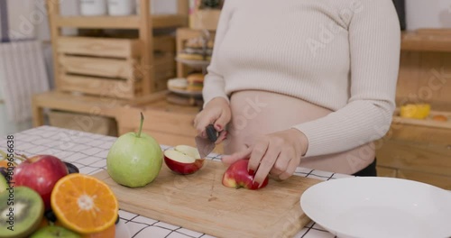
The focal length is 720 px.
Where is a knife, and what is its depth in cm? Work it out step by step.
Position in the image: (207, 141)
Edge pixels: (200, 158), (213, 125)
Apparent span = sqrt((213 - 200)^2 + (158 - 125)^2) = 35 px
Physical span ≈ 5.9 cm
Depth = focal length * physical span / apparent span = 720 * 5.9 / 35 = 121.4 cm
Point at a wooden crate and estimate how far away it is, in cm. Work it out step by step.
Position in the image: (113, 65)
Edge pixels: (59, 66), (175, 66)
Apparent span = 175 - 59 = 116 px
Physical span ≈ 36.6 cm
Depth = focal length * physical span / apparent span = 720 * 36.6 / 116 = 227.2 cm
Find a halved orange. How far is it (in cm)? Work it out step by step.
Position in the image: (84, 204)
Edge pixels: (53, 188), (115, 219)
Apparent span = sqrt((115 - 53)^2 + (219 - 188)^2) = 69 px
Physical span ≈ 8.3 cm
Depth = focal length * physical span / apparent span = 720 * 8.3 / 69 = 86.6 cm
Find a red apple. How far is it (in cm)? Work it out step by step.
Position in the image: (40, 175)
Edge pixels: (13, 177), (68, 173)
Apparent span = sqrt((68 - 13)^2 + (177 - 173)^2) = 55 px
Physical span ≈ 6.8 cm
Depth = focal length * physical span / apparent span = 720 * 6.8 / 55 = 89.0 cm
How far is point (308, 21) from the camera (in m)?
1.339
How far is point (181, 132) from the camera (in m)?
1.990
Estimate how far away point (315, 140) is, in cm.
118.7
